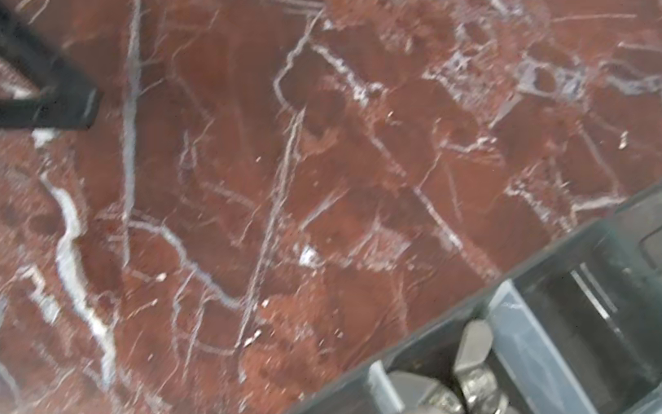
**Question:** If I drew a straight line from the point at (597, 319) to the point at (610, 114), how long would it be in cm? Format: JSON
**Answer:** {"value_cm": 12.8}

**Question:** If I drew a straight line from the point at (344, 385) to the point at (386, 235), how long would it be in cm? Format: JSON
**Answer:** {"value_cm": 10.0}

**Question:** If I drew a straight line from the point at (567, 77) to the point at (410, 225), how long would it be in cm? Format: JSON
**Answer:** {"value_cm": 14.5}

